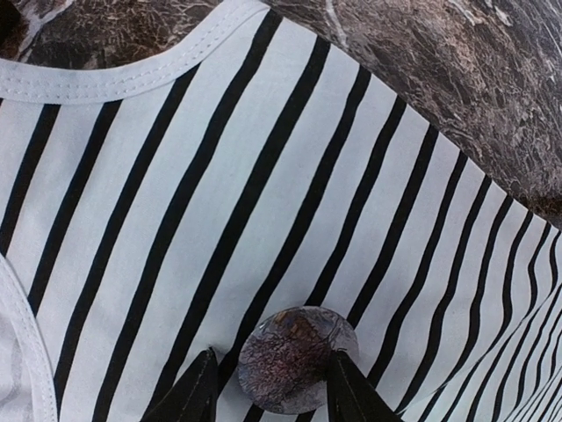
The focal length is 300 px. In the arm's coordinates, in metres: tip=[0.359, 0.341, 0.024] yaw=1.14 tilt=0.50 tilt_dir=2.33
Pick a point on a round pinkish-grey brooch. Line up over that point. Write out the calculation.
Round pinkish-grey brooch: pixel (284, 360)
Spot straight below the gripper: (274, 364)
Gap right in the image ~ 0.002 m
Gap up in the image ~ 0.003 m
Image right, in the arm's axes = (cos(yaw), sin(yaw)) = (cos(1.14), sin(1.14)) = (0.418, 0.909)
Image up, in the arm's axes = (-sin(yaw), cos(yaw)) = (-0.909, 0.418)
Move = gap right * image right + gap up * image up = 0.002 * (0.418, 0.909) + 0.003 * (-0.909, 0.418) = (-0.002, 0.003) m
New position = tip + move = (0.359, 0.341) + (-0.002, 0.003) = (0.357, 0.344) m
Length of the move = sqrt((-0.002)**2 + 0.003**2) = 0.004 m
Lined up before moving (within 0.02 m)? 0.004 < 0.02, so yes
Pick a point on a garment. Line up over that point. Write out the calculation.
Garment: pixel (221, 182)
Spot straight below the gripper: (274, 364)
Gap right in the image ~ -0.017 m
Gap up in the image ~ 0.061 m
Image right, in the arm's axes = (cos(yaw), sin(yaw)) = (cos(1.14), sin(1.14)) = (0.418, 0.909)
Image up, in the arm's axes = (-sin(yaw), cos(yaw)) = (-0.909, 0.418)
Move = gap right * image right + gap up * image up = -0.017 * (0.418, 0.909) + 0.061 * (-0.909, 0.418) = (-0.063, 0.010) m
New position = tip + move = (0.359, 0.341) + (-0.063, 0.010) = (0.296, 0.351) m
Length of the move = sqrt((-0.063)**2 + 0.010**2) = 0.064 m
Lined up before moving (within 0.02 m)? 0.064 >= 0.02, so no
